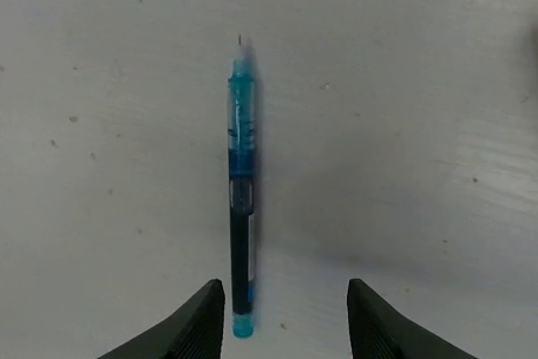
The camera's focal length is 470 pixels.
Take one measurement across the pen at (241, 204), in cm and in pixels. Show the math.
Physical size ≈ 12.2 cm
Endpoints: (241, 37), (241, 337)
Apparent size = 337 - 37 = 300 px
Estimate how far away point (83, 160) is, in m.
0.19
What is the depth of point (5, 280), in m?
0.23
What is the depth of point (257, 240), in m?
0.19
